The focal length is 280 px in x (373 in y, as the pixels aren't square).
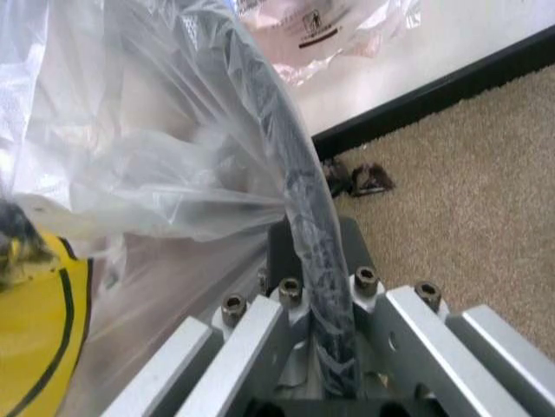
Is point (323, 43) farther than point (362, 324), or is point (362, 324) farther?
point (323, 43)

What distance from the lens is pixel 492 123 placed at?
40.4cm

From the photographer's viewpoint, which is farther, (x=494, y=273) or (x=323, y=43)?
(x=494, y=273)

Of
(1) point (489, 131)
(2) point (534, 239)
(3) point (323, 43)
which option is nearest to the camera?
(3) point (323, 43)

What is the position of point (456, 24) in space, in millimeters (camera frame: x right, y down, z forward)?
(230, -178, 355)

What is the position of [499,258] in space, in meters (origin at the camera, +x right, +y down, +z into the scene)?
(0.282, 0.044, 0.350)

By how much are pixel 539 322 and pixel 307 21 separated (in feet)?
1.162

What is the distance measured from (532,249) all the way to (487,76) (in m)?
0.191

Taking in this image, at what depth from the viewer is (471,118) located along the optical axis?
16.45 inches

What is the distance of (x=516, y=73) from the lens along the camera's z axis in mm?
401

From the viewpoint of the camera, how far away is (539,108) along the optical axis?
38.7 cm

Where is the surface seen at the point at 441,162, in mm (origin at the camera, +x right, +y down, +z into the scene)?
(248, -55, 417)

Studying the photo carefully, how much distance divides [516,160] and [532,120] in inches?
2.03

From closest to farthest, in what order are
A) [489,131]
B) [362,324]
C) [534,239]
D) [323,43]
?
[362,324]
[323,43]
[534,239]
[489,131]

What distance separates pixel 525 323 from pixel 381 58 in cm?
29.6

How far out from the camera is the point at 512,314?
0.327m

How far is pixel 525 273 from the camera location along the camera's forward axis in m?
0.335

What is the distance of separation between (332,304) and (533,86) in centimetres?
49.3

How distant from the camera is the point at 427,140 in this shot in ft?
1.425

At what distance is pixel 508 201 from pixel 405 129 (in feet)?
0.516

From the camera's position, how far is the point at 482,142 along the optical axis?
1.322 feet

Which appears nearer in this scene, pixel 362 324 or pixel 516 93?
pixel 362 324

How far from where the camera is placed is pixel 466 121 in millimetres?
419
